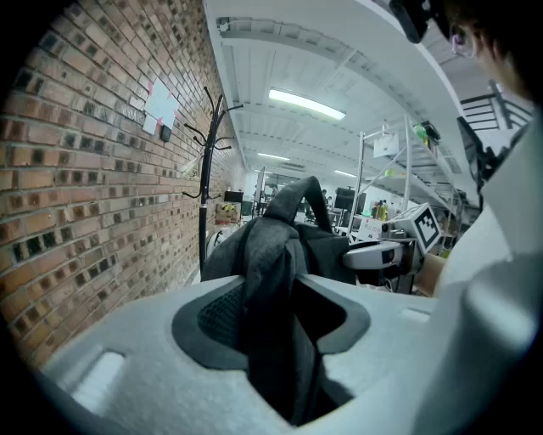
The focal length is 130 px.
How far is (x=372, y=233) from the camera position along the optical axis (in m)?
1.06

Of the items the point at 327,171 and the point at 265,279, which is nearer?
the point at 265,279

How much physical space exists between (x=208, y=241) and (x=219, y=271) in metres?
2.08

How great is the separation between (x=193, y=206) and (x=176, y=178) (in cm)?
45.7

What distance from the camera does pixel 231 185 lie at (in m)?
3.32

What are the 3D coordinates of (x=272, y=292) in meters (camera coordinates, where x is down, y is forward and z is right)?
(0.057, 0.088, 0.001)

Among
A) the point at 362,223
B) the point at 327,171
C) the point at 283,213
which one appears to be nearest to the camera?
the point at 283,213

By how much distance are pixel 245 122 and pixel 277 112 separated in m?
1.05

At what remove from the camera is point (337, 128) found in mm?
2545

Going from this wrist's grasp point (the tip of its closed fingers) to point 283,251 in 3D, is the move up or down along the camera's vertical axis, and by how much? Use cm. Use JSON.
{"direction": "up", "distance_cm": 2.7}

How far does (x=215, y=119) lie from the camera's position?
25.93 inches

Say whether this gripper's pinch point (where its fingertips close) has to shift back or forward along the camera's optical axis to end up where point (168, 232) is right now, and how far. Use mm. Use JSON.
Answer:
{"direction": "forward", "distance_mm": 735}

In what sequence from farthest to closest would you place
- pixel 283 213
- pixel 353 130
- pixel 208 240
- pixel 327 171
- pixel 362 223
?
1. pixel 327 171
2. pixel 353 130
3. pixel 208 240
4. pixel 362 223
5. pixel 283 213

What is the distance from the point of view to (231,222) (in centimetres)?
231.3

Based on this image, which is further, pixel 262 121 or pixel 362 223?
pixel 262 121

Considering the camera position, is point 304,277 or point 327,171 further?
point 327,171

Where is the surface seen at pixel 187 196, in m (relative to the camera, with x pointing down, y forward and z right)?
(-0.193, 1.102, -0.820)

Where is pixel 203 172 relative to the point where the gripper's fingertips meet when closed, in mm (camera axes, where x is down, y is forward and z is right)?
(-329, 617, -440)

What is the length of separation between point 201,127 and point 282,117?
2182mm

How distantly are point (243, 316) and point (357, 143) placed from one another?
4.30 m

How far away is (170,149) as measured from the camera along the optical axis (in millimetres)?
708

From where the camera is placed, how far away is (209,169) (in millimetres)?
743

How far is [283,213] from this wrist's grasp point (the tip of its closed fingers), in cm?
5.6

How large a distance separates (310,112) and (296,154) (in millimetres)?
2158

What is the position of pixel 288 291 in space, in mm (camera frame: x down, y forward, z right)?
(58, 89, 13)

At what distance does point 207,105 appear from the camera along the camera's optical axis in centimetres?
102.1

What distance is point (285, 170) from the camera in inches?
184.37
